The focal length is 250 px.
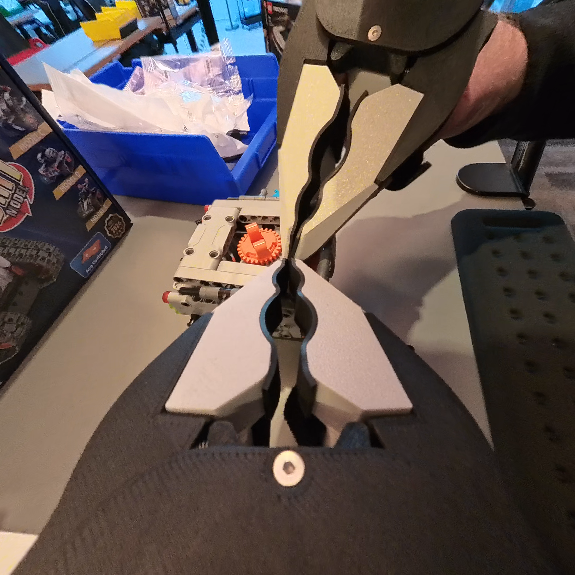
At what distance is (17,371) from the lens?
9.93 inches

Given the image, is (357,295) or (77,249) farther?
(77,249)

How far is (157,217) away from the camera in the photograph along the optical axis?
35.8 centimetres

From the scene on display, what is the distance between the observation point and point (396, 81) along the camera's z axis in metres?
0.120

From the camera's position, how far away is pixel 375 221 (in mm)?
304

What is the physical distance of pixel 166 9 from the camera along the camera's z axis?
2.210 metres

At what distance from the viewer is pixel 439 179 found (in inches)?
12.96

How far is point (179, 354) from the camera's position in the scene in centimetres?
7.9

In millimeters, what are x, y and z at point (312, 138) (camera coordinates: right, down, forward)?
(13, -78, 134)

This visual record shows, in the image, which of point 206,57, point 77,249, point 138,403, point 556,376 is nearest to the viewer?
point 138,403

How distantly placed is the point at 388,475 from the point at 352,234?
27.5 centimetres

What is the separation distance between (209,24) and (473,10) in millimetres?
1416

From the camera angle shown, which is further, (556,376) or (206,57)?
(206,57)

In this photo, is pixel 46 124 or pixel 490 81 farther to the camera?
pixel 46 124

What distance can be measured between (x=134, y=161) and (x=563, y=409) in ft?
1.520

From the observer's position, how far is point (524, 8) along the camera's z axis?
3.023 meters

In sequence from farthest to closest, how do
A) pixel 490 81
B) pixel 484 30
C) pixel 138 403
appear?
pixel 490 81, pixel 484 30, pixel 138 403

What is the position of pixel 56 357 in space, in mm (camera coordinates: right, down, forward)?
(-229, 70, 256)

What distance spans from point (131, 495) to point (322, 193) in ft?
0.439

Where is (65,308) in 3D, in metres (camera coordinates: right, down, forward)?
(-0.249, 0.023, 0.289)

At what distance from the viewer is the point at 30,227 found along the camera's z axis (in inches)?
9.53

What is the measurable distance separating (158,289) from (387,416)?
0.933ft

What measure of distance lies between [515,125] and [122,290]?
39.1cm
